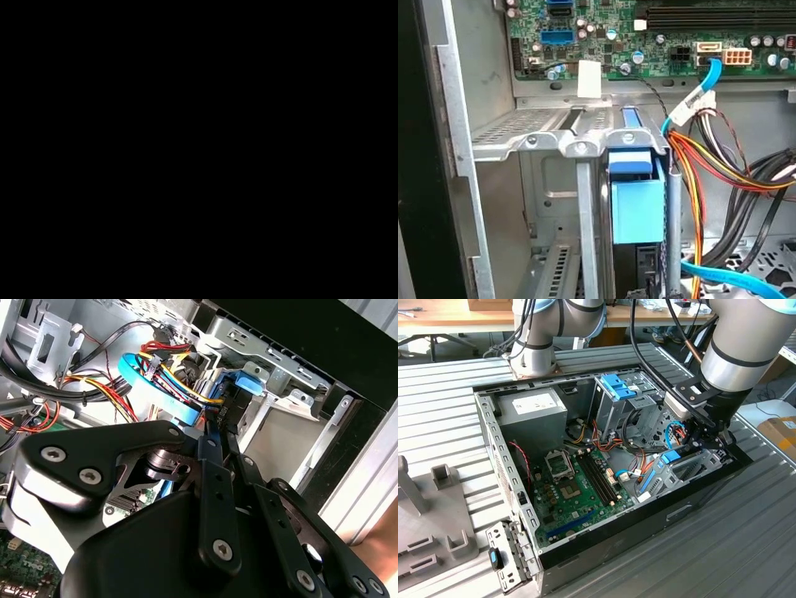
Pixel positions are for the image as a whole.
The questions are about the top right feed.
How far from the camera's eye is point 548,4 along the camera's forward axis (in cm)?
26.6

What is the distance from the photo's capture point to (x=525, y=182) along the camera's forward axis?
1.036 ft

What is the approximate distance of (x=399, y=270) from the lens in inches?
13.64

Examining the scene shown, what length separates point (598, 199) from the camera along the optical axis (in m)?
0.161

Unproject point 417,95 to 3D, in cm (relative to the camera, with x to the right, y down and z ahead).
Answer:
(-5.8, -1.7, 12.6)

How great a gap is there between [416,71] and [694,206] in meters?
0.184

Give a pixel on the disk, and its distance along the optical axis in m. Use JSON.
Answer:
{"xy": [638, 194], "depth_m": 0.150}

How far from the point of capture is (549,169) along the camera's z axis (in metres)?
0.314

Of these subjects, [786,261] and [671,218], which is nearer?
[671,218]

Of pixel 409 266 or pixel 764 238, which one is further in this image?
pixel 764 238

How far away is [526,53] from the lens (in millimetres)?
277

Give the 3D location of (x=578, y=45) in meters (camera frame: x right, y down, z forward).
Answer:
(-0.013, -0.074, 0.272)

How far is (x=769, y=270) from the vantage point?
28.9 centimetres

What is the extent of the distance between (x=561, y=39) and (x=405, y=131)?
0.164 metres

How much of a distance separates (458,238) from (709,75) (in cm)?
16.9

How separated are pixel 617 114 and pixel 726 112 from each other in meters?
0.110

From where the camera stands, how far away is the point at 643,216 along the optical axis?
152 millimetres
